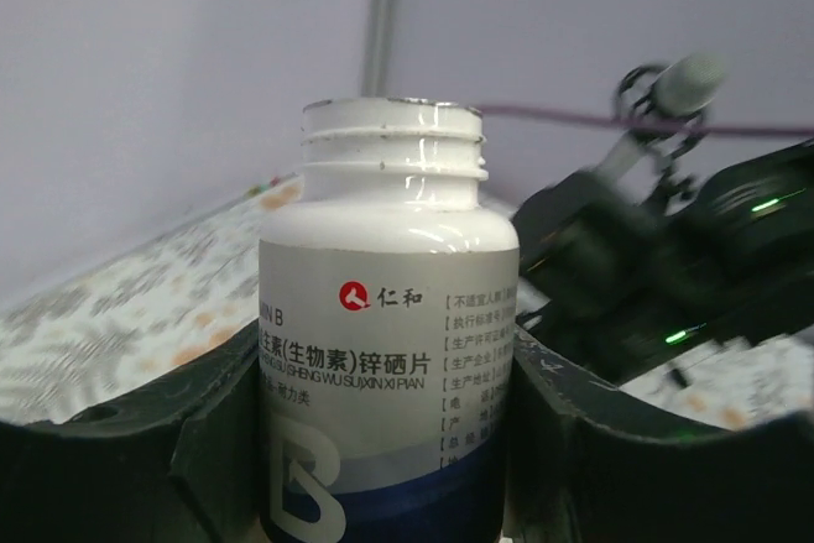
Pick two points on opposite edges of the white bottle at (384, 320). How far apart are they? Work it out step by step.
Actual size ≈ 4.6 cm
Edges: (260, 320), (514, 320)
Size in pixels = 514 − 260 = 254 px
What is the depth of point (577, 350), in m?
0.302
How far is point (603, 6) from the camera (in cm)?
66.0
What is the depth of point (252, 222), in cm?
70.5
